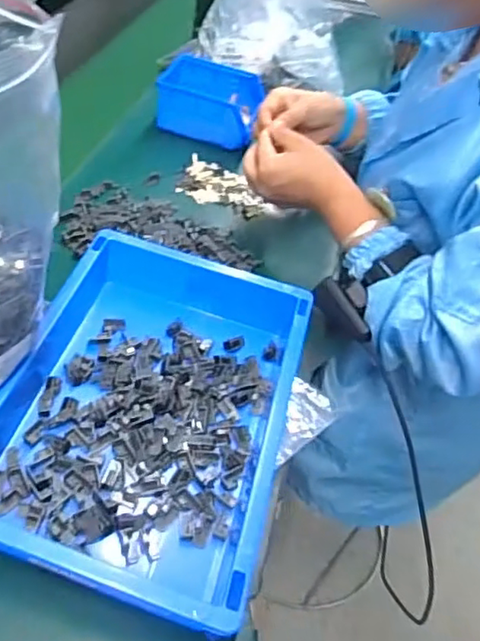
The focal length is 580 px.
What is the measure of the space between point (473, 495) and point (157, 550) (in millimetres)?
1127

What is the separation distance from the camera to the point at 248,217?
0.737 metres

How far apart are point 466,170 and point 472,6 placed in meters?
0.146

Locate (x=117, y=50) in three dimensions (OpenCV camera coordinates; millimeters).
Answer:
(-246, -517, 1102)

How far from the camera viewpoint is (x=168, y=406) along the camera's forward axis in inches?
18.68

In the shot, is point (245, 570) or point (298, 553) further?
point (298, 553)

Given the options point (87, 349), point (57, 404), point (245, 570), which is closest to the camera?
point (245, 570)

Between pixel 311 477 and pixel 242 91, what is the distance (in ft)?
1.830

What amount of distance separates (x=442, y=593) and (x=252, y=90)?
3.251 ft

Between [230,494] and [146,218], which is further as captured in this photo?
[146,218]

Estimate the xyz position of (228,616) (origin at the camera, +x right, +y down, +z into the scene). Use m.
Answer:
(-0.010, 0.171, 0.333)

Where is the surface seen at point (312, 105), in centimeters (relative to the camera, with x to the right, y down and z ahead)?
(7.3, -24.3, 68.7)

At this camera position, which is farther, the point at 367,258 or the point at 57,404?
the point at 367,258

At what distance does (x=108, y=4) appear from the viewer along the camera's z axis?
1.662 m

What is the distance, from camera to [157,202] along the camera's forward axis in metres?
0.704

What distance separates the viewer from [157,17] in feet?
3.601

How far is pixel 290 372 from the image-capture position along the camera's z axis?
48.4 cm

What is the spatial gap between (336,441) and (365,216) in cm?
29.6

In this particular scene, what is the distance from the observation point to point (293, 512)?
1206 millimetres

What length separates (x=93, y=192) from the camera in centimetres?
69.1

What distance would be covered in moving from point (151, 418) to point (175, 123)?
51.8 cm

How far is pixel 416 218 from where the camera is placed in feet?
1.954

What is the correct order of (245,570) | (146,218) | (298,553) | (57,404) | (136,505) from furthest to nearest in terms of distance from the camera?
(298,553) → (146,218) → (57,404) → (136,505) → (245,570)
